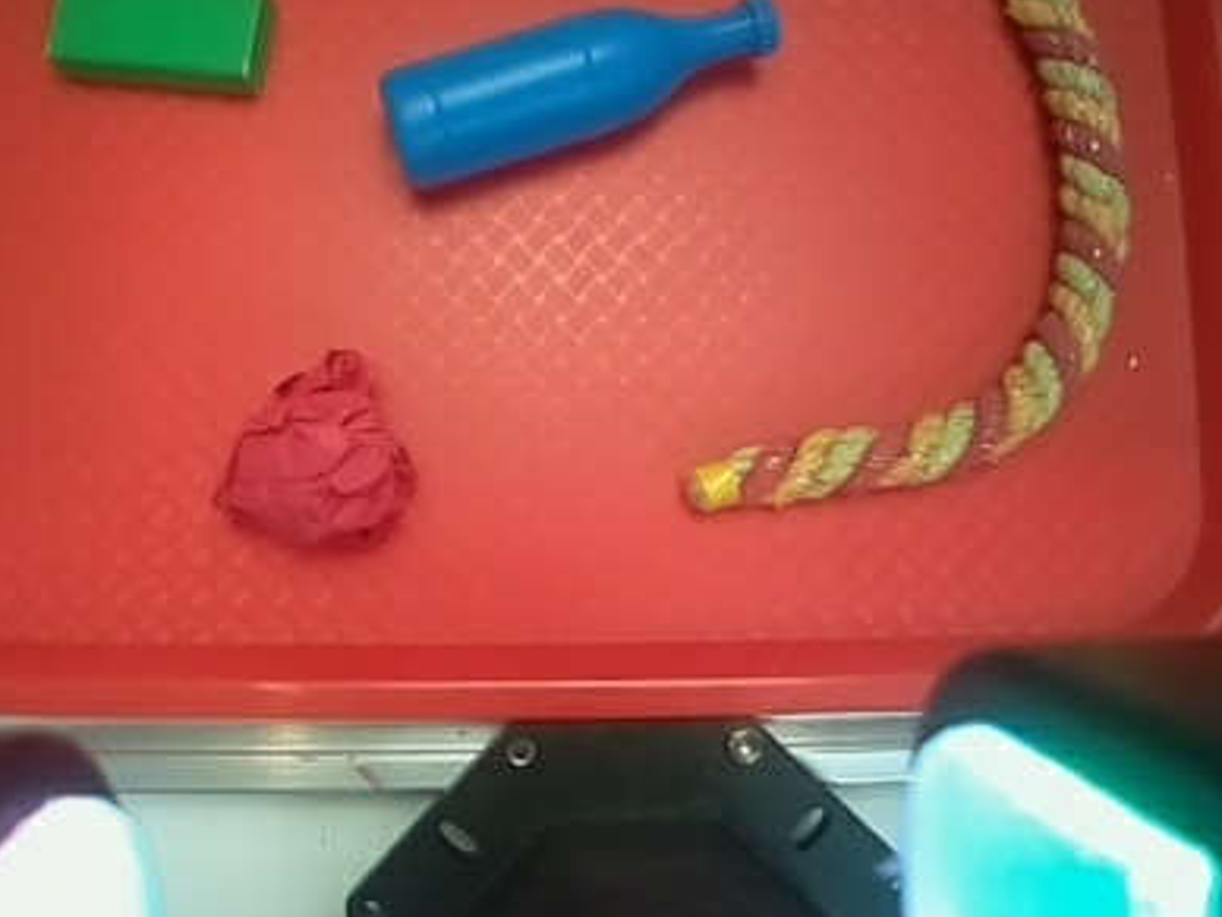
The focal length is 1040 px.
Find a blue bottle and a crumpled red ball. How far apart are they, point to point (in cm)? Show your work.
Blue bottle: at (555, 89), depth ≈ 26.6 cm
Crumpled red ball: at (322, 458), depth ≈ 24.9 cm
Difference across the image ≈ 11.0 cm
Depth difference = 26.6 - 24.9 = 1.7 cm
Distance = sqrt(difference across the image^2 + depth difference^2) = sqrt(11.0^2 + 1.7^2) = 11.1 cm
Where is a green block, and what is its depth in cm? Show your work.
Location: (155, 29)
Edges: (54, 17), (267, 41)
Span in pixels = sqrt((267 - 54)^2 + (41 - 17)^2) = 214 px
True span ≈ 6.1 cm
Depth = focal length * true span / span in pixels = 1040 * 6.1 / 214 = 29.6 cm
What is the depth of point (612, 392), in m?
0.289
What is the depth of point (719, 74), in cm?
29.6
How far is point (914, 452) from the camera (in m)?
0.276
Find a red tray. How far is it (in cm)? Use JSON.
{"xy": [530, 609], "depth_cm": 28.4}
